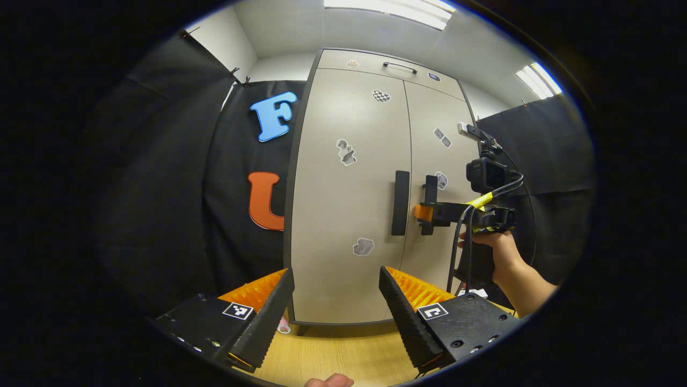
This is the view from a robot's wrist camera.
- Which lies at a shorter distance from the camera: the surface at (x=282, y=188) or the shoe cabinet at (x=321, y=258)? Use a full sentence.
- Of the surface at (x=282, y=188) and the shoe cabinet at (x=321, y=258), nearest the camera position is the shoe cabinet at (x=321, y=258).
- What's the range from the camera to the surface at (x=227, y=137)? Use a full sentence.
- The surface at (x=227, y=137) appears at a camera distance of 67.1 centimeters.
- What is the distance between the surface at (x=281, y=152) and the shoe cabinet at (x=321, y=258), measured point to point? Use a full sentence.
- Measured in 3D, the distance from the surface at (x=281, y=152) to the shoe cabinet at (x=321, y=258) is 62.7 centimeters.
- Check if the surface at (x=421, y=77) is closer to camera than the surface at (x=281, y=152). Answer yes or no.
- yes
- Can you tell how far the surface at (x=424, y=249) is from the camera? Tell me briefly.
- The surface at (x=424, y=249) sits 34.8 centimeters from the camera.
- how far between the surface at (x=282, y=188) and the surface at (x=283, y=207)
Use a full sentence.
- The surface at (x=283, y=207) lies at a distance from the surface at (x=282, y=188) of about 9.6 centimeters.
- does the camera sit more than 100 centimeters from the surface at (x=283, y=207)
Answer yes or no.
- no
